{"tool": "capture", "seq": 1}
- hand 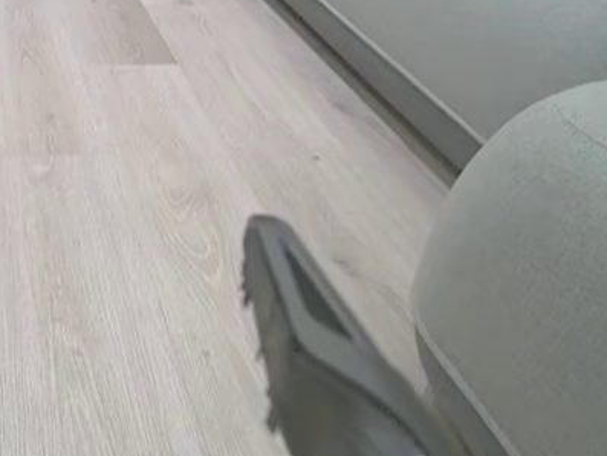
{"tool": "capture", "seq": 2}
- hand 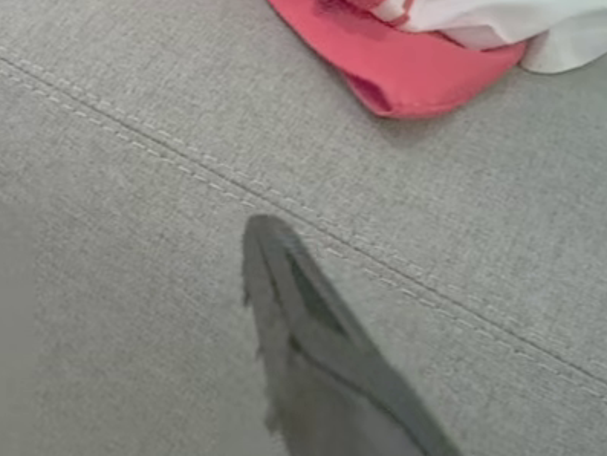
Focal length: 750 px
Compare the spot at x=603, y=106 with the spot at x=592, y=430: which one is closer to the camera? The spot at x=592, y=430.
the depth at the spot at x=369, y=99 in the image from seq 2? 30.3 cm.
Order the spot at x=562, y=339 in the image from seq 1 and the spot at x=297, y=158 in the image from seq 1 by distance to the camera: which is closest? The spot at x=562, y=339 in the image from seq 1.
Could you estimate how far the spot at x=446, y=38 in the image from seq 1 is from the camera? 109.7 cm.
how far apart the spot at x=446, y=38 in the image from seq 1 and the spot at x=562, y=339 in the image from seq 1 63.0 cm.
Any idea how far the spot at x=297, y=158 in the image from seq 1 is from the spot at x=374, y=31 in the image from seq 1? 27.7 cm.
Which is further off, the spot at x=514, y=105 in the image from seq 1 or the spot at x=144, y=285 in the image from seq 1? The spot at x=514, y=105 in the image from seq 1.
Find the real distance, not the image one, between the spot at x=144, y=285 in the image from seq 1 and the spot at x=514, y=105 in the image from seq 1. 49.8 cm.
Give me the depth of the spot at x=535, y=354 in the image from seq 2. 27.9 cm.
